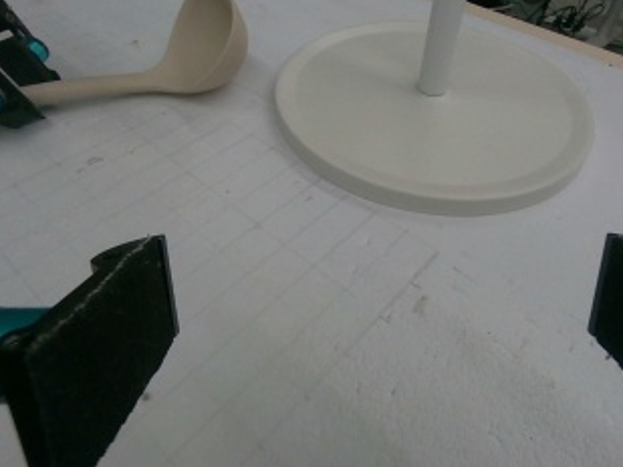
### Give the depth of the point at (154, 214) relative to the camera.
22.8 centimetres

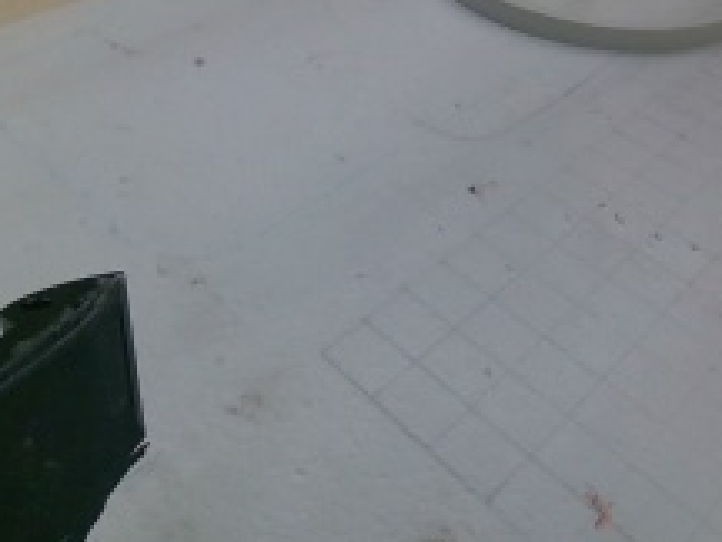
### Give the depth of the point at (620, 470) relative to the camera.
21.2 centimetres

